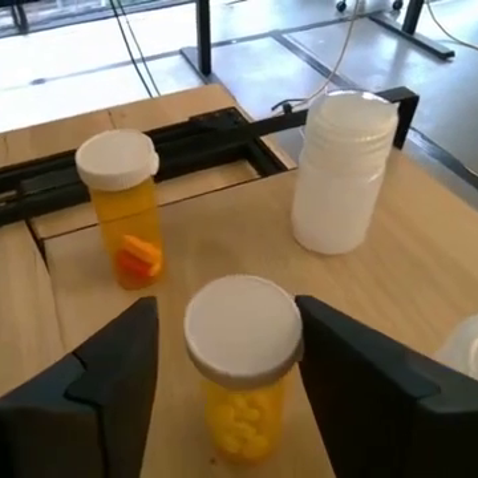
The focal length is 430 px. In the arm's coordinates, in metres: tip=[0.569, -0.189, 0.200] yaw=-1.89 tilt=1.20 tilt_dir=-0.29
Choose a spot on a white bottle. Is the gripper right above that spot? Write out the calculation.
White bottle: at (340, 169)
Spot straight below the gripper: (233, 311)
Error right in the picture: about 0.044 m
Error up in the picture: about 0.067 m
Picture right, in the arm's axes = (cos(yaw), sin(yaw)) = (cos(-1.89), sin(-1.89)) = (-0.314, -0.949)
Picture up, in the arm's axes = (-sin(yaw), cos(yaw)) = (0.949, -0.314)
Move = error right * picture right + error up * picture up = 0.044 * (-0.314, -0.949) + 0.067 * (0.949, -0.314) = (0.050, -0.063) m
New position = tip + move = (0.569, -0.189) + (0.050, -0.063) = (0.619, -0.252) m
Distance to move = sqrt(0.050^2 + (-0.063)^2) = 0.080 m
Lined up (within 0.02 m)? 0.080 >= 0.02, so no
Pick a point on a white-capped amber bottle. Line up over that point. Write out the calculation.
White-capped amber bottle: at (243, 365)
Spot straight below the gripper: (233, 311)
Error right in the picture: about 0.001 m
Error up in the picture: about -0.021 m
Picture right, in the arm's axes = (cos(yaw), sin(yaw)) = (cos(-1.89), sin(-1.89)) = (-0.314, -0.949)
Picture up, in the arm's axes = (-sin(yaw), cos(yaw)) = (0.949, -0.314)
Move = error right * picture right + error up * picture up = 0.001 * (-0.314, -0.949) + (-0.021) * (0.949, -0.314) = (-0.020, 0.006) m
New position = tip + move = (0.569, -0.189) + (-0.020, 0.006) = (0.549, -0.183) m
Distance to move = sqrt((-0.020)^2 + 0.006^2) = 0.021 m
Lined up before moving (within 0.02 m)? 0.021 >= 0.02, so no
